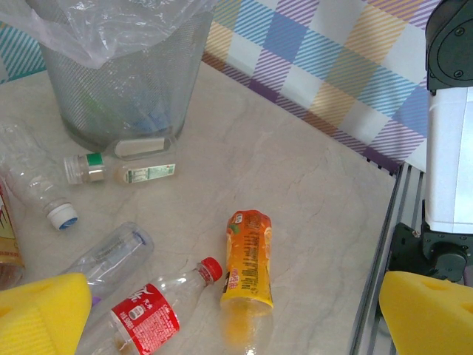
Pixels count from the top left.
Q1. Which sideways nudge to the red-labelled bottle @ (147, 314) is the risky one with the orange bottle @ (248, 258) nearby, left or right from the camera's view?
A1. Right

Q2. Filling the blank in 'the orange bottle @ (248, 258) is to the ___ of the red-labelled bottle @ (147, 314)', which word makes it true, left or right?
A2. Right

